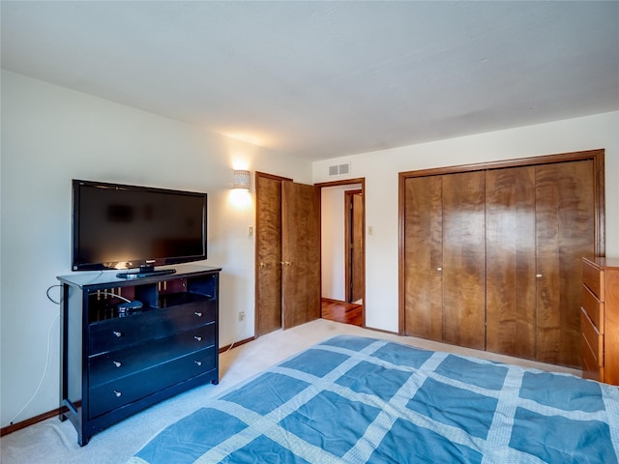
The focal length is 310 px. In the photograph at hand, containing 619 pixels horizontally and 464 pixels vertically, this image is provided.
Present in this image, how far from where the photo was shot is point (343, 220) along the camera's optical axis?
577cm

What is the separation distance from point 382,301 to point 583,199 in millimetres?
2370

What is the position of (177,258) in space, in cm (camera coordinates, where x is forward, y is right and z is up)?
(258, -112, -22)

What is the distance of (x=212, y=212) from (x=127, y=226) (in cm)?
108

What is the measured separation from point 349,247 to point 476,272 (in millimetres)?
2577

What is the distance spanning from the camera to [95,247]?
2.13m

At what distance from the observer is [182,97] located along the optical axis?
7.97 ft

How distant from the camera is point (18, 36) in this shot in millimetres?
1682

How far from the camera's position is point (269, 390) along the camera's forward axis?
1.36 m

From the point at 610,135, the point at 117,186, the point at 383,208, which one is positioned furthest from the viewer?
the point at 383,208

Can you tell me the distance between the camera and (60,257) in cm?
224

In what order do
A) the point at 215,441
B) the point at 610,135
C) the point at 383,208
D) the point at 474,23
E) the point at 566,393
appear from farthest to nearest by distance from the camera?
the point at 383,208 → the point at 610,135 → the point at 474,23 → the point at 566,393 → the point at 215,441

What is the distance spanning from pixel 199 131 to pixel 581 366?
4.41m

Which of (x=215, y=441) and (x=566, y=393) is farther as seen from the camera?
(x=566, y=393)

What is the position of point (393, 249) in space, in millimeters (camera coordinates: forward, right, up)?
(3998, 1095, -234)

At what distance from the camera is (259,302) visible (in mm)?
3861

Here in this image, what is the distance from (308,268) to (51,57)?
11.3 feet

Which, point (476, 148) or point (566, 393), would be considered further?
point (476, 148)

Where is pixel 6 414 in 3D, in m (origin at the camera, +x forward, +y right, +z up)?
(2.02, -2.00, -1.21)

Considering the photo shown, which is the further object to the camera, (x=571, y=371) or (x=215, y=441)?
(x=571, y=371)

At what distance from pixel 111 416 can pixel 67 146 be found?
1.94 meters

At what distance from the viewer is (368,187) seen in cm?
420

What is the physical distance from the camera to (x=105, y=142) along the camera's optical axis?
2.48 m
